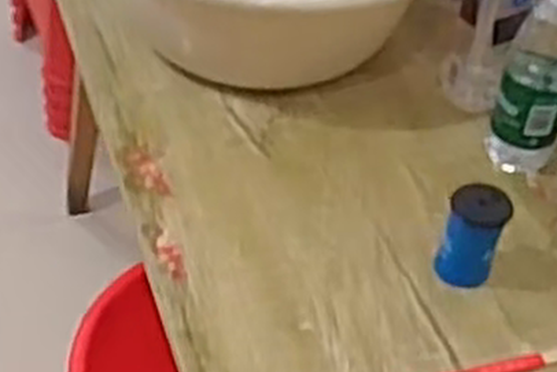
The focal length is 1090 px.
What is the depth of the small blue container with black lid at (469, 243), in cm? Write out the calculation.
Edge pixels: (486, 183), (458, 289)
Actual span ≈ 8.8 cm
Span in pixels = √((486 − 458)² + (289 − 183)²) = 110 px
Distance from the camera = focal length × actual span ÷ span in pixels = 1090 × 8.8 ÷ 110 = 87.2 cm
